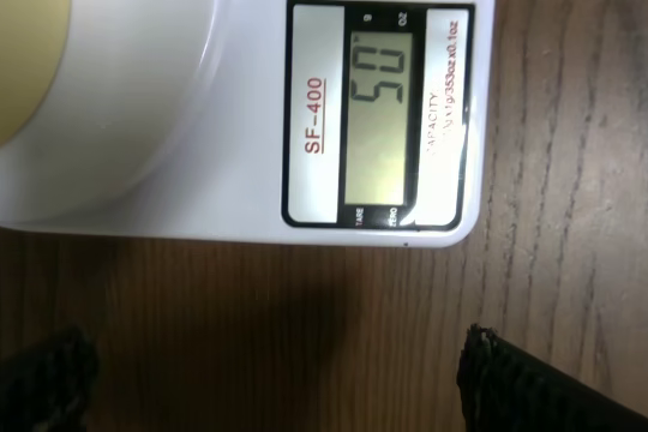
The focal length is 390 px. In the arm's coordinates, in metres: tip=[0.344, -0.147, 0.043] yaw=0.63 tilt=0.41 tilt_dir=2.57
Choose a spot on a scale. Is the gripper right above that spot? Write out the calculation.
Scale: at (195, 143)
Going straight down, the gripper lands at: (299, 296)
Error right in the image: about -0.031 m
Error up in the image: about 0.053 m
Image right, in the arm's axes = (cos(yaw), sin(yaw)) = (cos(0.63), sin(0.63)) = (0.808, 0.589)
Image up, in the arm's axes = (-sin(yaw), cos(yaw)) = (-0.589, 0.808)
Move = error right * image right + error up * image up = -0.031 * (0.808, 0.589) + 0.053 * (-0.589, 0.808) = (-0.056, 0.025) m
New position = tip + move = (0.344, -0.147) + (-0.056, 0.025) = (0.288, -0.122) m
Distance to move = sqrt((-0.056)^2 + 0.025^2) = 0.061 m
Lined up (within 0.02 m)? 0.061 >= 0.02, so no
